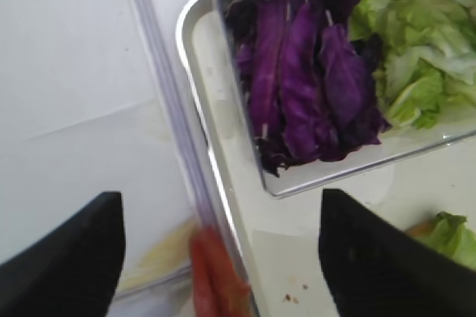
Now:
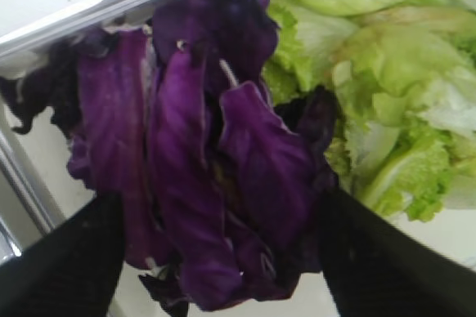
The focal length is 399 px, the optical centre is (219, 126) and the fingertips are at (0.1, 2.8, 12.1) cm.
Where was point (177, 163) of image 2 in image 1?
[295, 64]
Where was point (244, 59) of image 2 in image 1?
[340, 8]
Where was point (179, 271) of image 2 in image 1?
[284, 131]
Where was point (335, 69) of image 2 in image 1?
[388, 14]
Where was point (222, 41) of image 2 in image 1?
[329, 0]
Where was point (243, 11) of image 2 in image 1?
out of view
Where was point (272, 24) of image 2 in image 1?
out of view
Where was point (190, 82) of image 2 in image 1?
[308, 20]
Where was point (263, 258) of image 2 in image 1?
[331, 133]
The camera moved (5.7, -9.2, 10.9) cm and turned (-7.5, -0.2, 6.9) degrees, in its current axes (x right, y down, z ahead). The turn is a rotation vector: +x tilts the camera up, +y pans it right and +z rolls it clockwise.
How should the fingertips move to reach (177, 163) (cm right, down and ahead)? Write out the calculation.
Match in image 1: (295, 64)
Lens distortion: small
Corrected for the turn = (295, 64) rotated by (7.5, 0.2, -6.9) degrees = (287, 0)
Shift in y = 0 - 163 = -163 px
Pixels from centre = 0 - 126 = -126 px
Depth = (focal length * move down - pixels from centre * move ahead) / shift = (399 * (-9.2) - (-126) * 10.9) / (-163) = (-3670.8 - (-1373.4)) / (-163) = -2297.4 / (-163) = 14.1 cm
Right of the camera = (x - centre x) * depth / focal length = (177 - 219) * 14.1 / 399 = -1.5 cm
Down from the camera = (y - centre y) * depth / focal length = (163 - 126) * 14.1 / 399 = 1.3 cm
From the fingertips = (right, down, depth) - fingertips = (-1.5, 1.3, 14.1) - (0.1, 2.8, 12.1) = (-1.6, -1.5, 2.0) cm
Between the fingers? no
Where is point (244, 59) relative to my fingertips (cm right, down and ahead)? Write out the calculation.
Match in image 1: (340, 8)
Lens distortion: small
Corrected for the turn = (340, 8) rotated by (7.5, 0.2, -6.9) degrees = (329, -66)
Shift in y = -66 - 59 = -125 px
Pixels from centre = -66 - 126 = -192 px
Depth = (focal length * move down - pixels from centre * move ahead) / shift = (399 * (-9.2) - (-192) * 10.9) / (-125) = (-3670.8 - (-2092.8)) / (-125) = -1578 / (-125) = 12.6 cm
Right of the camera = (x - centre x) * depth / focal length = (244 - 219) * 12.6 / 399 = 0.8 cm
Down from the camera = (y - centre y) * depth / focal length = (59 - 126) * 12.6 / 399 = -2.1 cm
From the fingertips = (right, down, depth) - fingertips = (0.8, -2.1, 12.6) - (0.1, 2.8, 12.1) = (0.7, -4.9, 0.5) cm
Between the fingers? no
